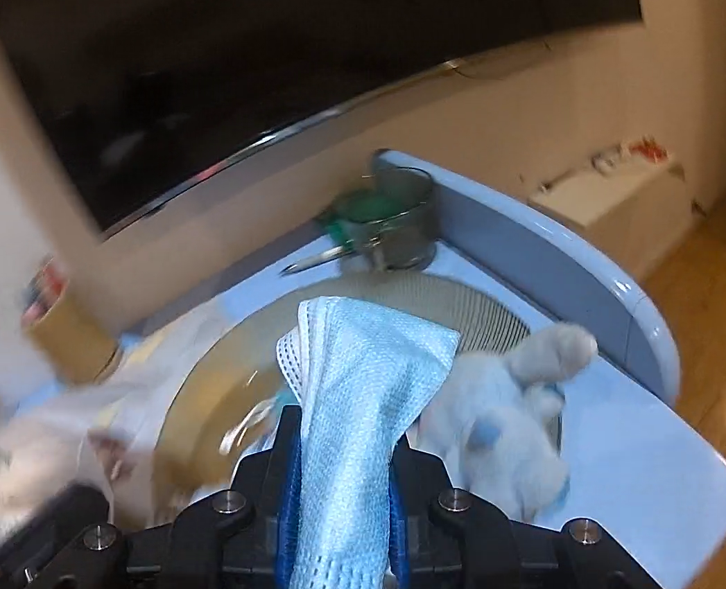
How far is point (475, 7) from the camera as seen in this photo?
1.420ft

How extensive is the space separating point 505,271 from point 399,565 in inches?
14.34

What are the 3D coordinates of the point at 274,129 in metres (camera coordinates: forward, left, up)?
(0.407, 0.088, 0.169)

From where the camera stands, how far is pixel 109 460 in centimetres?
25.5

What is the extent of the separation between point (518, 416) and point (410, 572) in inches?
6.42

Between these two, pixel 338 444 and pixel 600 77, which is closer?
pixel 338 444

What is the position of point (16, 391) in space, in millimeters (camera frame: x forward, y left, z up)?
(480, 524, -145)

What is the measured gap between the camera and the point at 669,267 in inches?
50.19

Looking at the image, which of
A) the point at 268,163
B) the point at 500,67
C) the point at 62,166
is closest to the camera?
the point at 62,166

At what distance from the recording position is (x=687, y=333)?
106.7cm

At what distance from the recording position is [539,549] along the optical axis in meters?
0.069

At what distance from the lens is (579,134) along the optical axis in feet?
2.551

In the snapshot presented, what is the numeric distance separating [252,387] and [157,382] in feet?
0.471

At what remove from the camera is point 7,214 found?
378 millimetres

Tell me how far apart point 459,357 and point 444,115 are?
1.533 feet

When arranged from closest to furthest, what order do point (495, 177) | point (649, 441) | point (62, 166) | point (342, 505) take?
point (342, 505)
point (649, 441)
point (62, 166)
point (495, 177)

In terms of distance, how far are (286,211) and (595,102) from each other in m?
0.704

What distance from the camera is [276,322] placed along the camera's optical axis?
0.351 metres

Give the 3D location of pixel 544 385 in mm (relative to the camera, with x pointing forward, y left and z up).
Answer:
(220, -102, -50)

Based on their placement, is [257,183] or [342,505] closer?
[342,505]

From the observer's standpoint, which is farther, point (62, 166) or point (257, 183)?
point (257, 183)

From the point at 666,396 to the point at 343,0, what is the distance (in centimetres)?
46.9

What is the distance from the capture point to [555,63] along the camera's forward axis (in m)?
0.655
